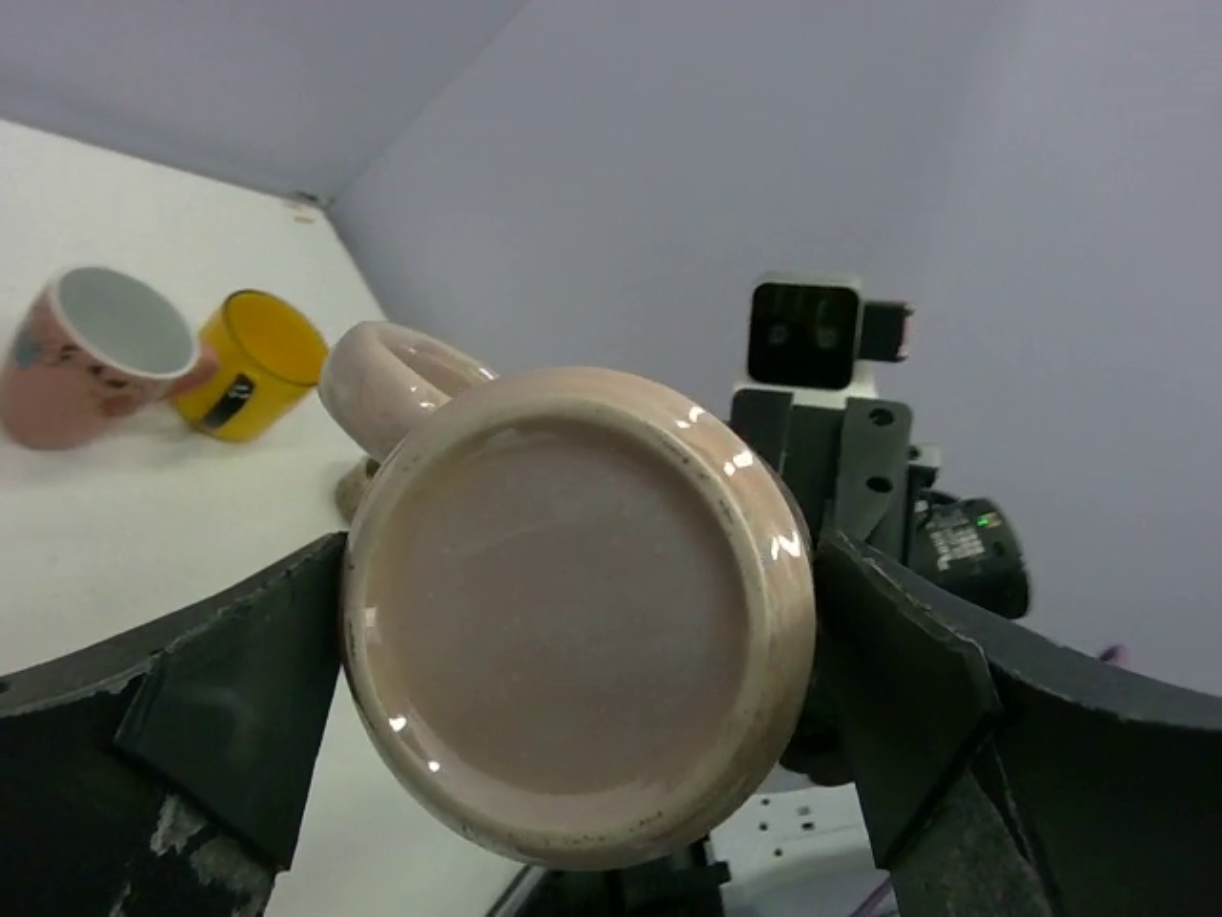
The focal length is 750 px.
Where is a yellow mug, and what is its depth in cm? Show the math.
Location: (287, 354)
Endpoints: (190, 423), (300, 313)
Size in pixels = √((300 - 190)² + (423 - 313)²) = 156 px
True size ≈ 11.9 cm
Depth = focal length · true size / size in pixels = 750 · 11.9 / 156 = 57.2 cm
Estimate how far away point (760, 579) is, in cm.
10.7
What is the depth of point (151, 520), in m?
0.482
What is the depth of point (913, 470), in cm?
25.7
